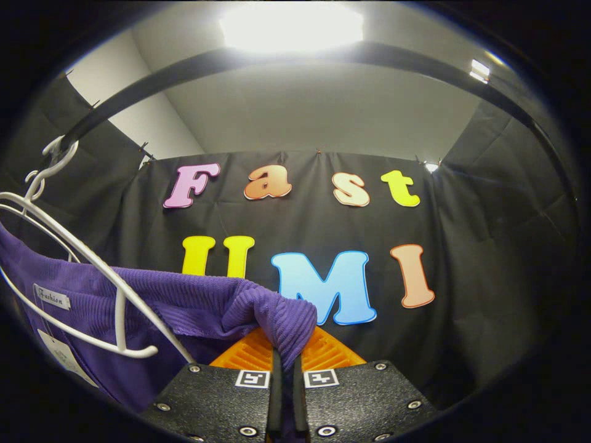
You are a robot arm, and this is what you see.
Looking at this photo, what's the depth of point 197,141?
Looks like 2430 mm.
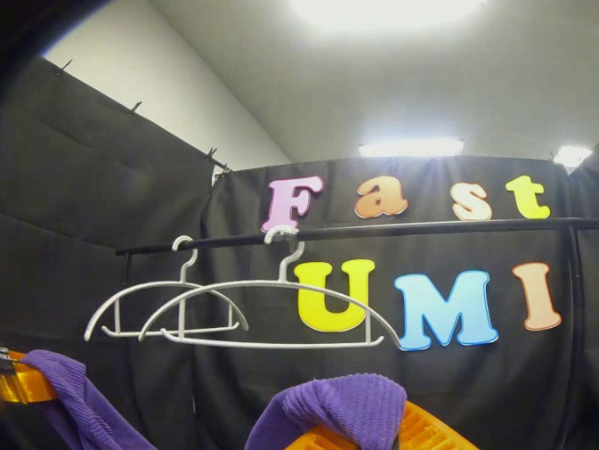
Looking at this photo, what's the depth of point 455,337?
Looks like 759 mm.
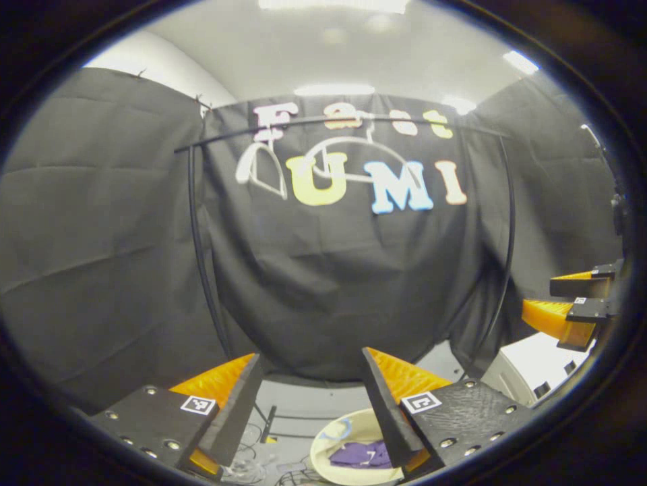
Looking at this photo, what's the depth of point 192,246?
Looks like 993 mm.
